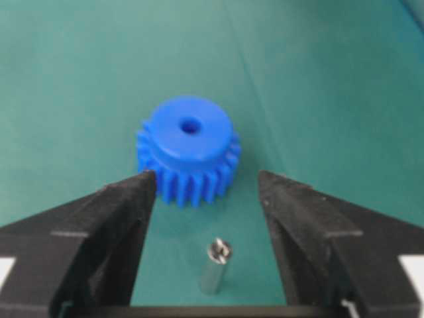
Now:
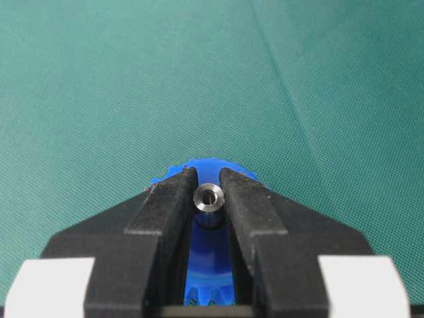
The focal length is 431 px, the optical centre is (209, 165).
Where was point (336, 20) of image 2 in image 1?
[292, 35]
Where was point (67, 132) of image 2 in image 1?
[92, 90]
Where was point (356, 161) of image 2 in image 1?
[299, 123]
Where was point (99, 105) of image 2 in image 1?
[116, 75]
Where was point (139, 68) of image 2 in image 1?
[147, 54]
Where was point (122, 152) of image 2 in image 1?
[131, 105]
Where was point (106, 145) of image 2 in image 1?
[120, 100]
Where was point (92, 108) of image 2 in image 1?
[111, 77]
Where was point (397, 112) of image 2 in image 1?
[331, 95]
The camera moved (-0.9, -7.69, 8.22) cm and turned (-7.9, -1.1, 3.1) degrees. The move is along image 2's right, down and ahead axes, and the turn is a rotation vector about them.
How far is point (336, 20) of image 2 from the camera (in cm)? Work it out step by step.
Same point in image 1: (292, 35)
Lens distortion: small
With the camera's turn undone = (292, 35) rotated by (7.9, 1.1, -3.1) degrees = (296, -39)
Disparity in y = -39 - 20 = -59 px
Pixels from centre = -39 - 165 = -204 px
Depth = (focal length · move down - pixels from centre · move ahead) / disparity = (431 · (-7.69) - (-204) · 8.22) / (-59) = (-3314.39 - (-1676.88)) / (-59) = -1637.51 / (-59) = 27.8 cm
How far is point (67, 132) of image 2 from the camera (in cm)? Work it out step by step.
Same point in image 1: (92, 90)
Lens distortion: small
With the camera's turn undone = (92, 90) rotated by (7.9, 1.1, -3.1) degrees = (91, 34)
Disparity in y = 34 - 132 = -98 px
Pixels from centre = 34 - 165 = -131 px
Depth = (focal length · move down - pixels from centre · move ahead) / disparity = (431 · (-7.69) - (-131) · 8.22) / (-98) = (-3314.39 - (-1076.82)) / (-98) = -2237.57 / (-98) = 22.8 cm
